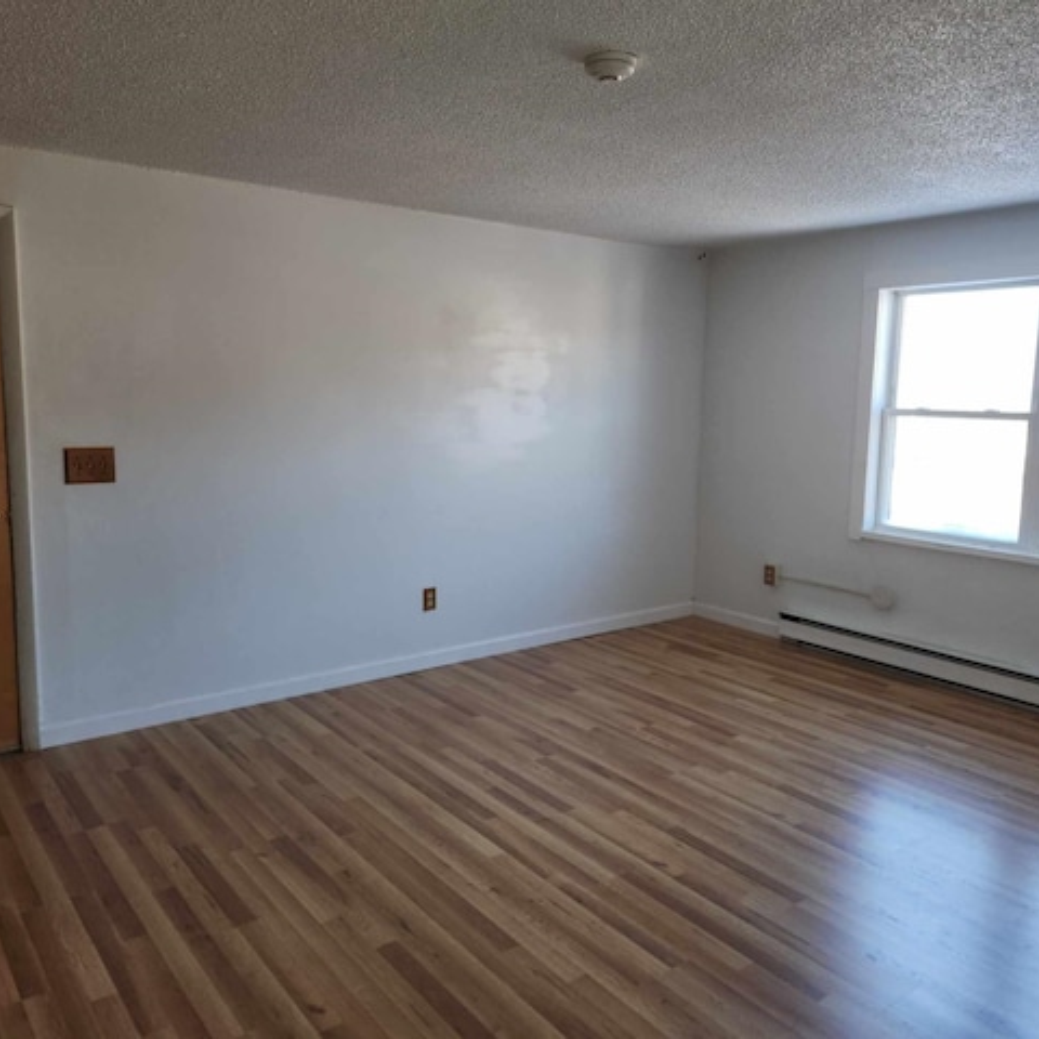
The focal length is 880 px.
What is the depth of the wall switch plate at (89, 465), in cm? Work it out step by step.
Edges: (63, 465), (116, 465)
Real size ≈ 21.1 cm
Size in pixels = 116 − 63 = 53 px
Distance = focal length × real size ÷ size in pixels = 880 × 21.1 ÷ 53 = 350.3 cm
